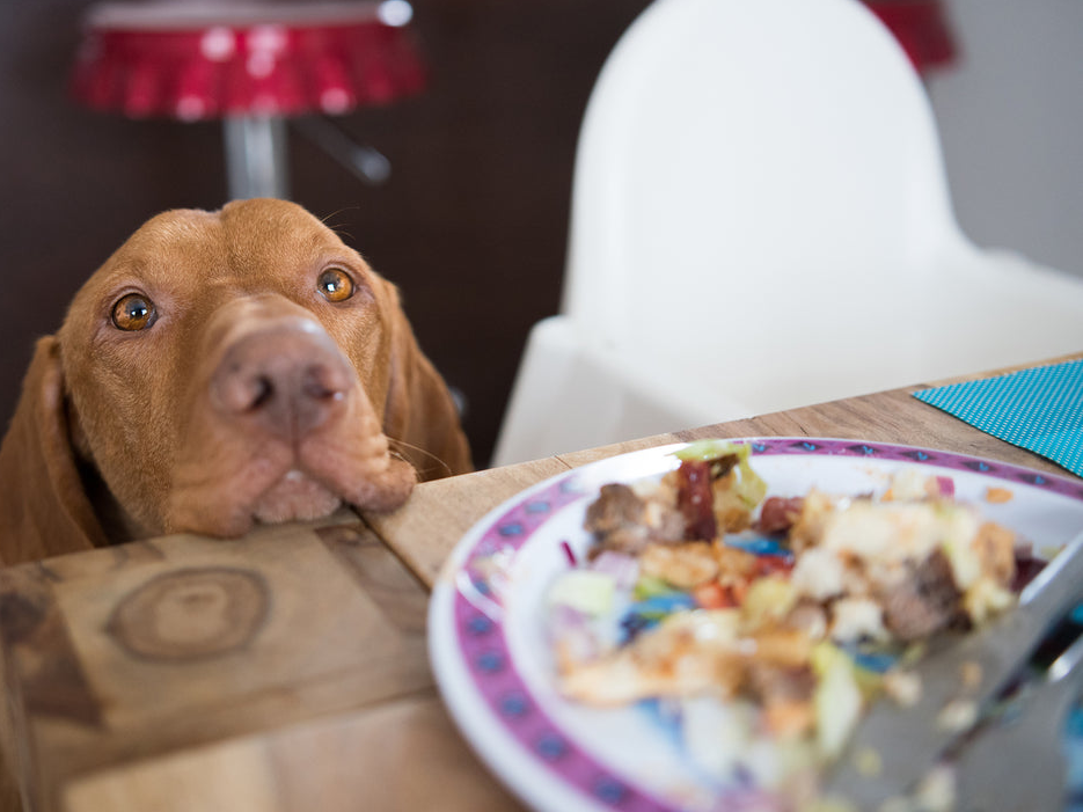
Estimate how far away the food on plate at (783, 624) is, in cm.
38.0
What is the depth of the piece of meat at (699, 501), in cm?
45.3
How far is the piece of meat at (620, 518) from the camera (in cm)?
43.3
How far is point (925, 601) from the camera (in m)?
0.376
